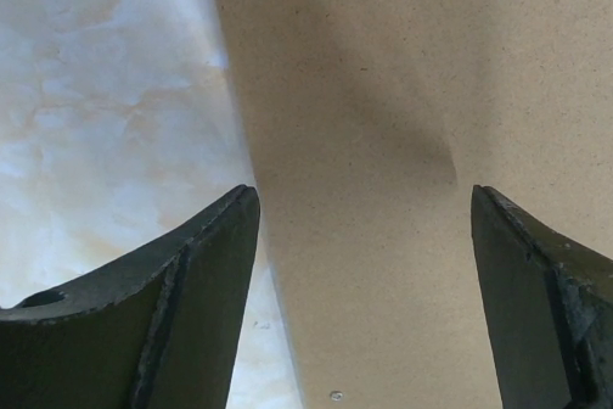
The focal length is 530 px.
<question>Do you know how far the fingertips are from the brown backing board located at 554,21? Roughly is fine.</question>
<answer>Around 7 centimetres, I'd say.</answer>
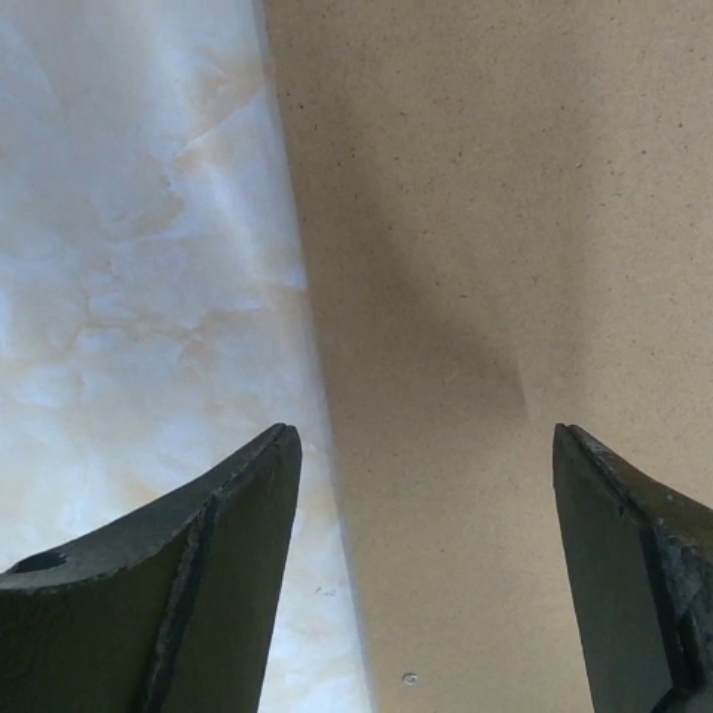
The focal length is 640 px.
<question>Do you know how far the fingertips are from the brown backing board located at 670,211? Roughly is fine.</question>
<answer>Around 8 centimetres, I'd say.</answer>
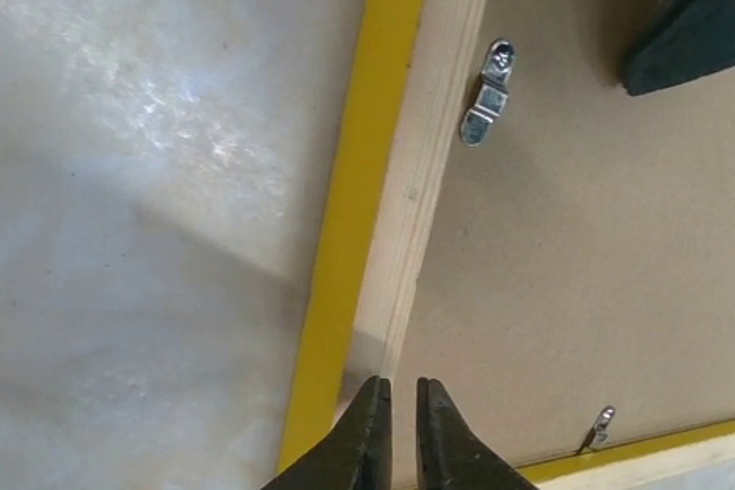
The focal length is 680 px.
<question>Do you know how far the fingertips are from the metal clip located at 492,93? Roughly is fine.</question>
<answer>Around 7 centimetres, I'd say.</answer>
